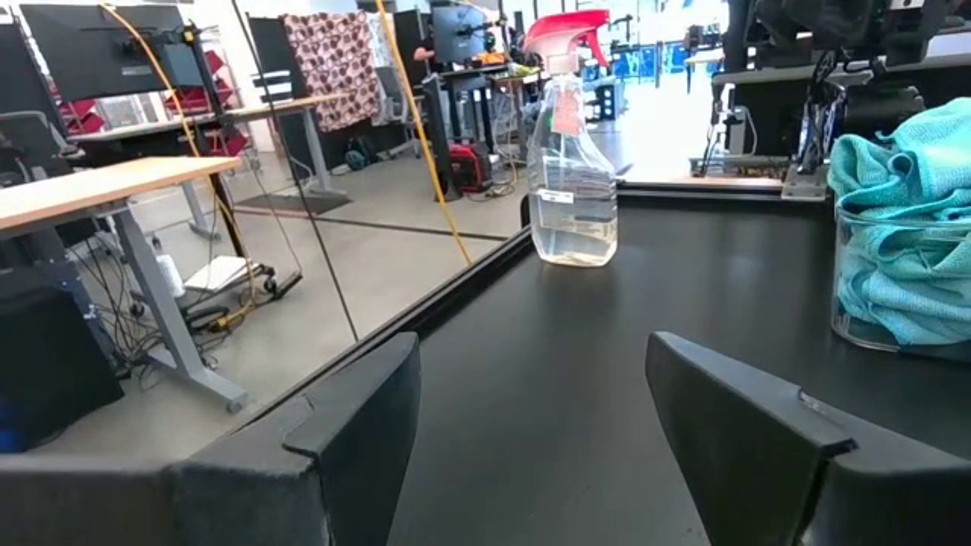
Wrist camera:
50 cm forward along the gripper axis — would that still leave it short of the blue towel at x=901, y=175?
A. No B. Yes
A

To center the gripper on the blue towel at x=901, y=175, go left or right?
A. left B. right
B

